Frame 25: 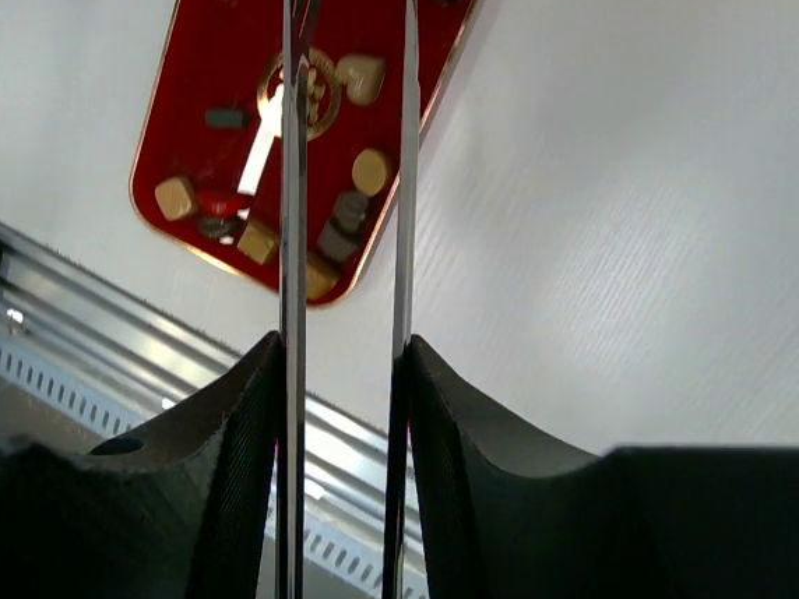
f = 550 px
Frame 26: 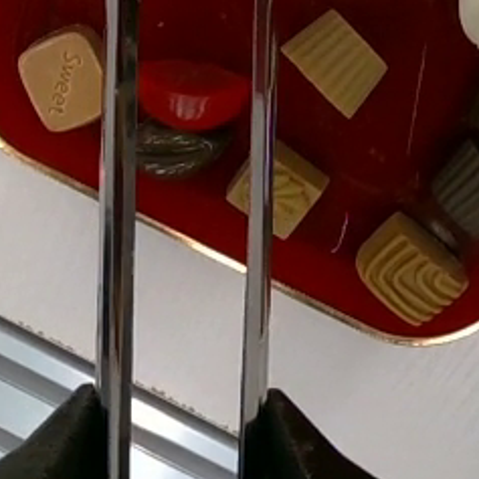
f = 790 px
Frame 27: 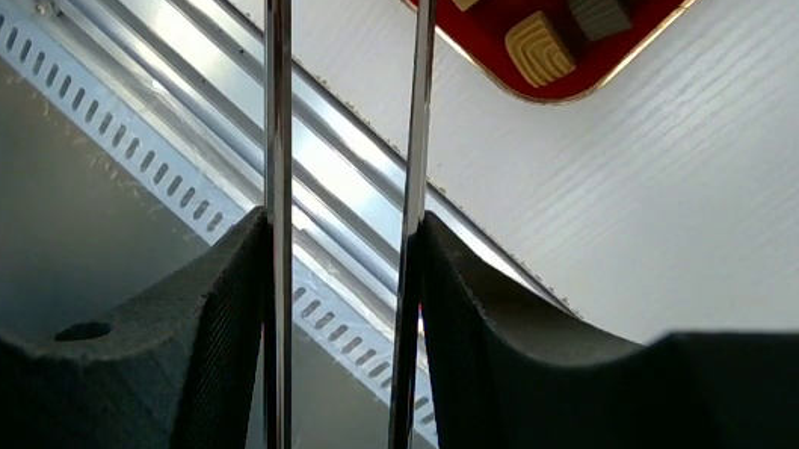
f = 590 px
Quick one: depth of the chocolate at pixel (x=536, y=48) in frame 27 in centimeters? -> The distance from the camera to the chocolate at pixel (x=536, y=48) in frame 27 is 23.2 cm.
